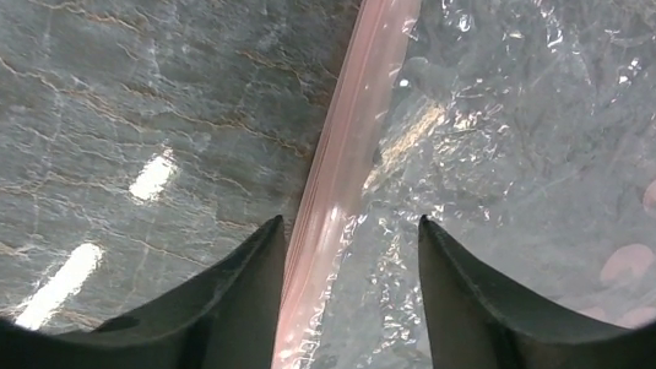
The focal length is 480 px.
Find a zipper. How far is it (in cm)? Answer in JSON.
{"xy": [373, 77], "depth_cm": 14.8}
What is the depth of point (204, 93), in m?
0.14
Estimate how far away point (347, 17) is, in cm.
13.7
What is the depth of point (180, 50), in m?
0.13
